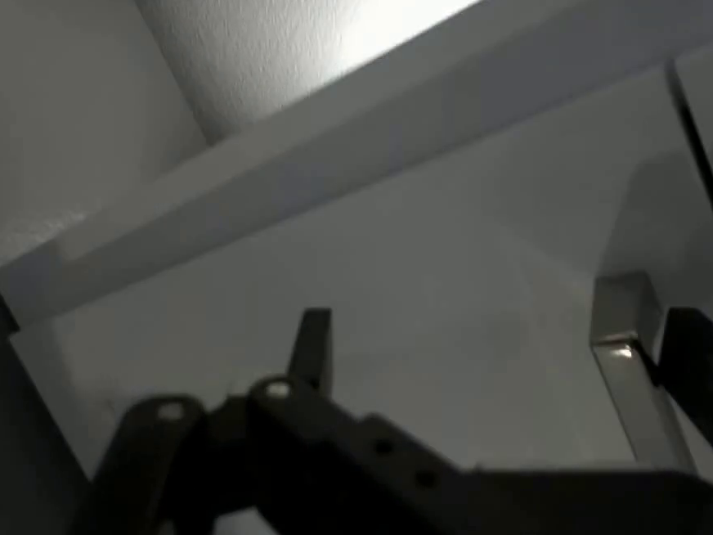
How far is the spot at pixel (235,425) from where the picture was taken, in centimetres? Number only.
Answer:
11.4
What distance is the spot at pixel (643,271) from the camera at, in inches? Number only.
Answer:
7.3
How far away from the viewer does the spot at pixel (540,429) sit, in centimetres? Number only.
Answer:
22.1
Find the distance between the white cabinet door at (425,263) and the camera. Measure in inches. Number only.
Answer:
8.7
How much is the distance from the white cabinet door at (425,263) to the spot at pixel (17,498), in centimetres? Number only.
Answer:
33.2
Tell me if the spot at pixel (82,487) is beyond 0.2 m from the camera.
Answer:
yes
